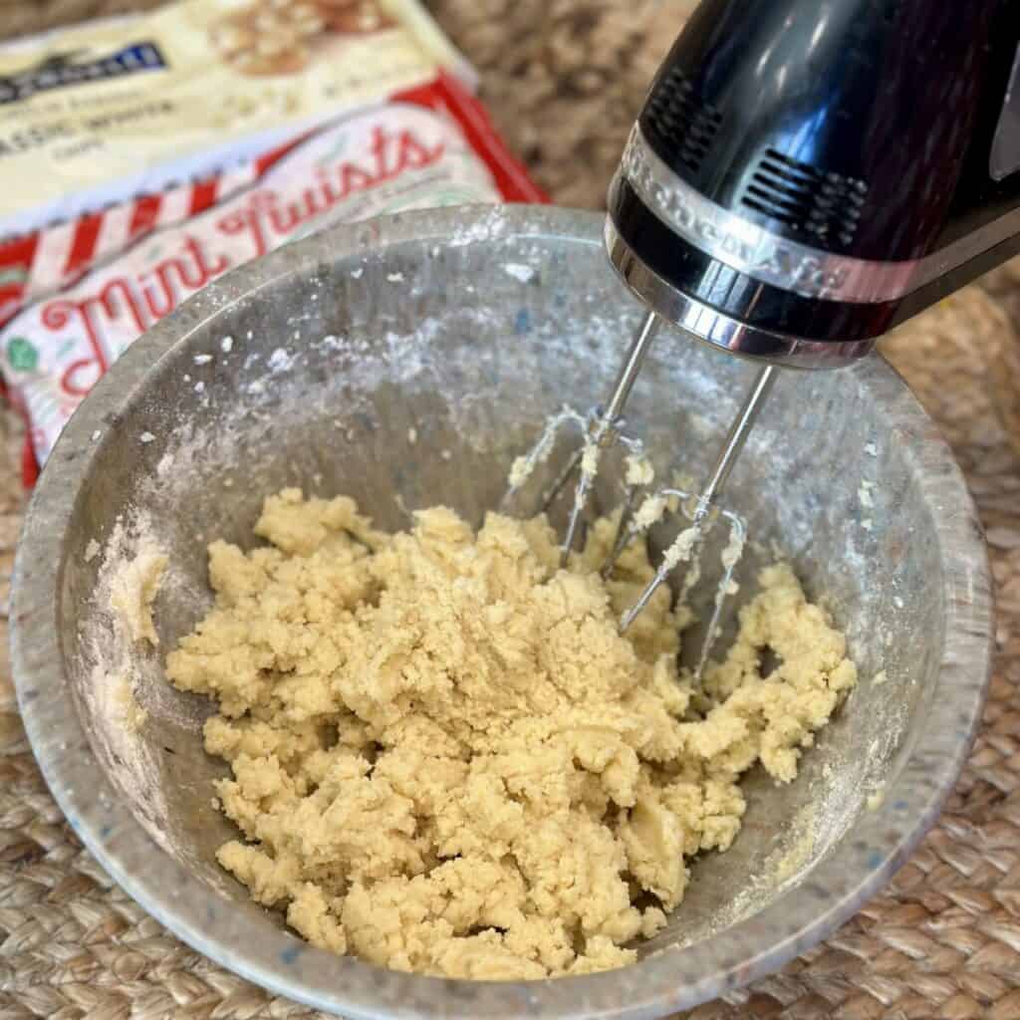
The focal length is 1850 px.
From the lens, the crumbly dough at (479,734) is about 48.7 centimetres away.
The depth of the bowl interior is 55.7 centimetres.
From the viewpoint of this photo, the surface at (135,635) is 48.0 centimetres away.
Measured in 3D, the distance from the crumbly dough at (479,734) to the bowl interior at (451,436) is 10.7 centimetres.
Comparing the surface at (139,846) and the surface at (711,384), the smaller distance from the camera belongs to the surface at (139,846).
